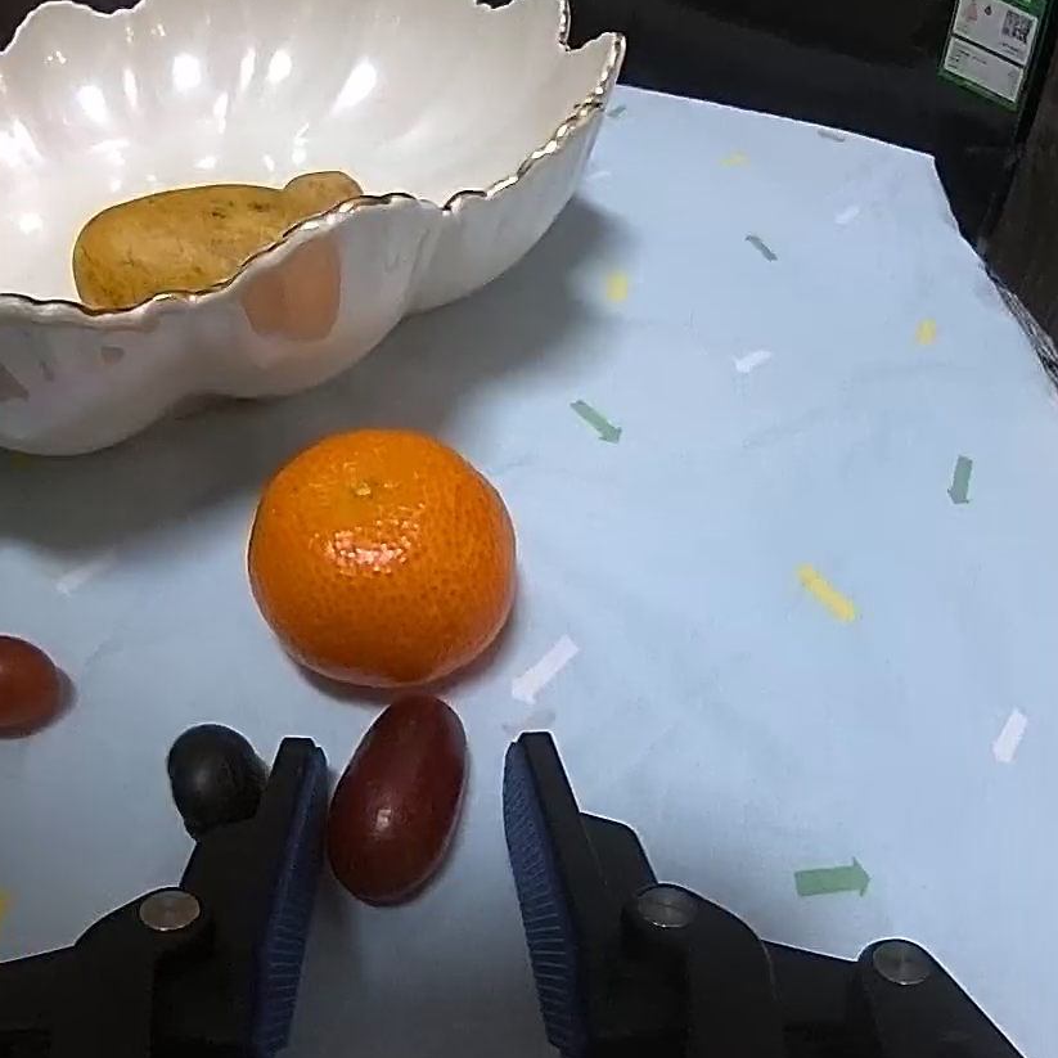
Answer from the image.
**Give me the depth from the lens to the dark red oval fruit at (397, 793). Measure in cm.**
11.0 centimetres

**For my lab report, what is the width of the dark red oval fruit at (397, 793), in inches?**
0.7 inches

